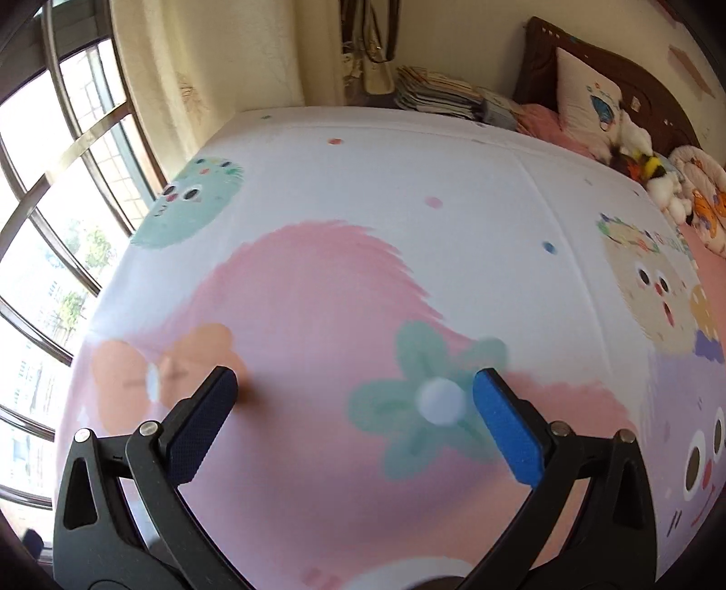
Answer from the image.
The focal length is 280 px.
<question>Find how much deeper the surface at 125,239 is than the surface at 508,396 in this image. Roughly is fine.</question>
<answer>24 cm</answer>
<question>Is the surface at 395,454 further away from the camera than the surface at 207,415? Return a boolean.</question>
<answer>true</answer>
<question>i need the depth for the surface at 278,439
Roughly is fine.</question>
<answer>11 cm</answer>
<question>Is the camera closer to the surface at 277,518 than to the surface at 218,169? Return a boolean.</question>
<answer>true</answer>
